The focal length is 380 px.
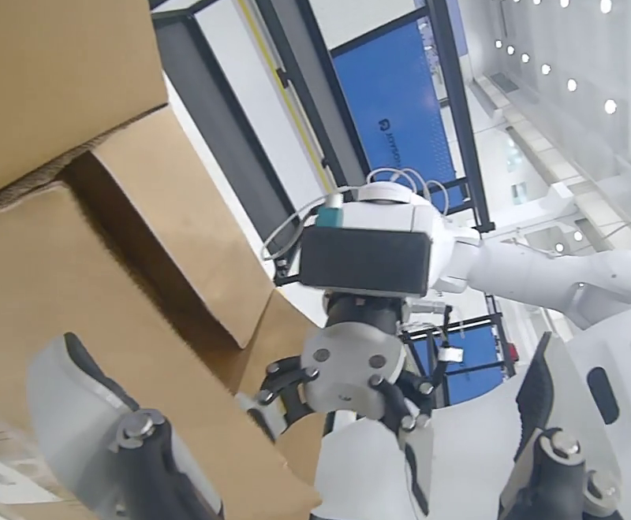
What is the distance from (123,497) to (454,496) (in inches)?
18.91

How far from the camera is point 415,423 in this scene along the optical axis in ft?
0.70

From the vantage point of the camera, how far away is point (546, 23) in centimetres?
676.6

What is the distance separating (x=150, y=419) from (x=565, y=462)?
0.287 ft

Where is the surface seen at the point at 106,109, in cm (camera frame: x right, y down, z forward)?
(-15.7, -11.2, 31.4)

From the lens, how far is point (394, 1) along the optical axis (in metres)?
2.56

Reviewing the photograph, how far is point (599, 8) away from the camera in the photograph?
5.59 m

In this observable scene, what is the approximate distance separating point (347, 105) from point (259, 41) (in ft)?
6.10

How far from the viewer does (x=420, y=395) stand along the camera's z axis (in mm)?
232

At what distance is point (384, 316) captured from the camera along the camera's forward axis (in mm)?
274

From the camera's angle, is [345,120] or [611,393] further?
[345,120]

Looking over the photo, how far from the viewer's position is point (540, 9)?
22.171 ft

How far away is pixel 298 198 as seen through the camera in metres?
2.69

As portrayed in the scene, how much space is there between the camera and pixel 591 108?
20.774 ft

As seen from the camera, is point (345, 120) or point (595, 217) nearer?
point (345, 120)

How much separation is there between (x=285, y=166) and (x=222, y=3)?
3.190ft

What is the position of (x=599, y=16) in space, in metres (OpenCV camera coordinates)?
(4.304, -3.765, 5.636)

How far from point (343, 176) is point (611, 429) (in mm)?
857

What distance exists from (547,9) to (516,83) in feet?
4.20

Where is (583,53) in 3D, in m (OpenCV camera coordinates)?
(4.440, -3.477, 6.199)

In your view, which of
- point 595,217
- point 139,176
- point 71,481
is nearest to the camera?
point 71,481

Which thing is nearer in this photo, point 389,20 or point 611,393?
point 611,393

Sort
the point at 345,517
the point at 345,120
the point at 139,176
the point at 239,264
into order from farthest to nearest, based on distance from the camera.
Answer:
1. the point at 345,120
2. the point at 345,517
3. the point at 239,264
4. the point at 139,176
